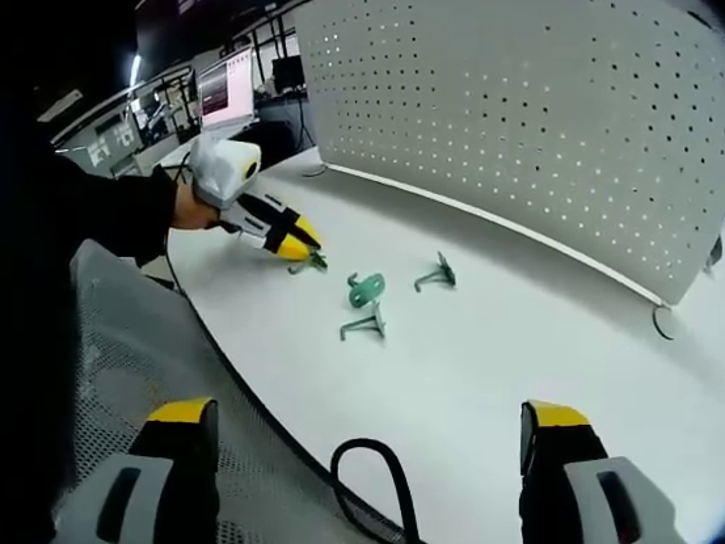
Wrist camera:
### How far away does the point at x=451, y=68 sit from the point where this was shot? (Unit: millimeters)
Maybe 270 mm.

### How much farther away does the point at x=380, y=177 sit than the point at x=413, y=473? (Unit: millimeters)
About 326 mm.

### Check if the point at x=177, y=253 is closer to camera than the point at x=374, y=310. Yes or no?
no

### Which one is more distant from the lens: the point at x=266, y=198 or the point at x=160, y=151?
The point at x=160, y=151 is further.

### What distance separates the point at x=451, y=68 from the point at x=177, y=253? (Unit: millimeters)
Looks like 528 mm.

